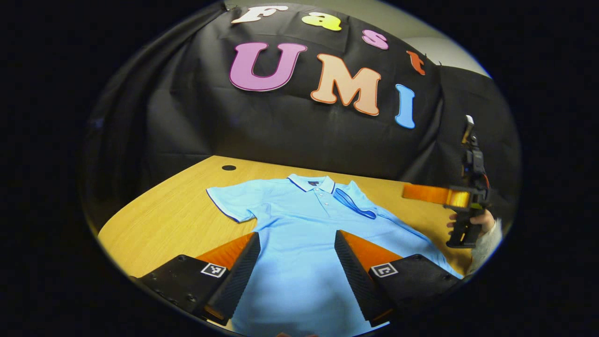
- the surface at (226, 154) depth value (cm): 60
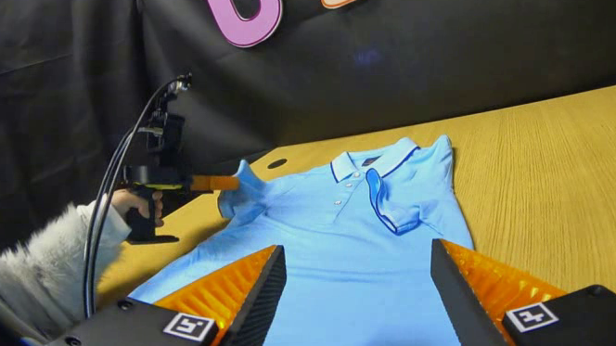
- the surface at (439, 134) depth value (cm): 53
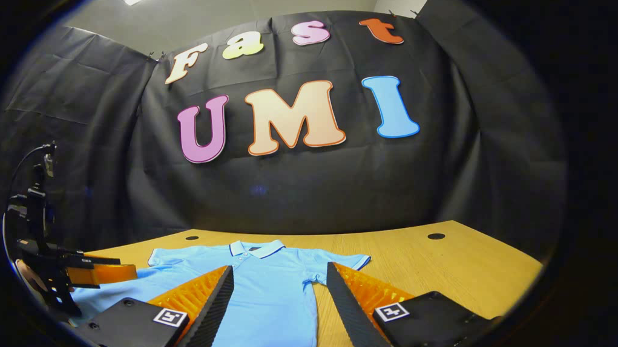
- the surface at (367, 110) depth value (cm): 67
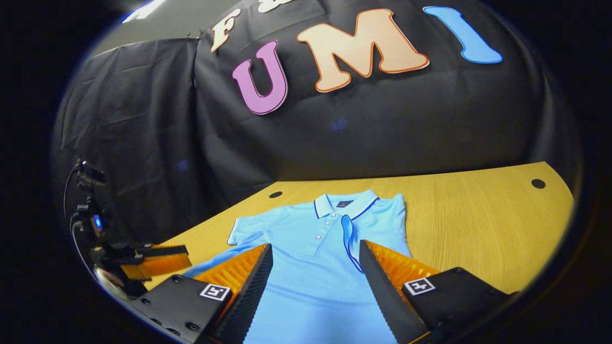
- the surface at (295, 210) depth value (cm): 48
